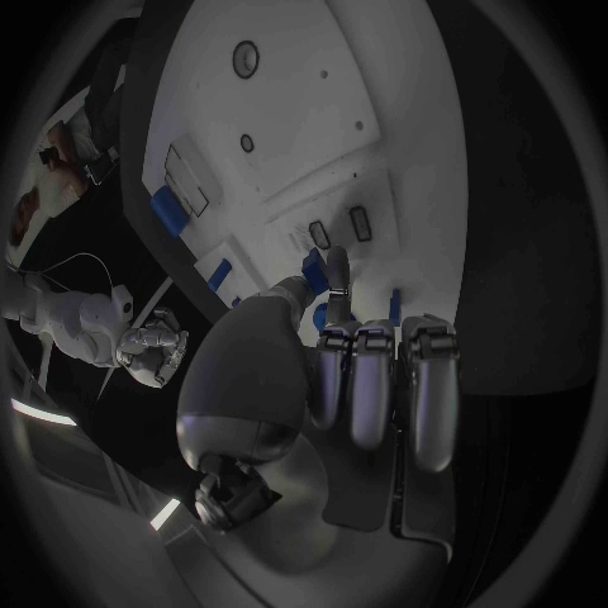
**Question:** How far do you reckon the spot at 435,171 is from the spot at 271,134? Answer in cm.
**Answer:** 10.8

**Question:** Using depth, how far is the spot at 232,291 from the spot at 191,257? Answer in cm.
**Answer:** 13.7

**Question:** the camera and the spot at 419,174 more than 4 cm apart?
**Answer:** yep

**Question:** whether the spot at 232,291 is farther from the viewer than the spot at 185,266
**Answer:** nope

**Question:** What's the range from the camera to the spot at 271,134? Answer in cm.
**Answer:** 9.4

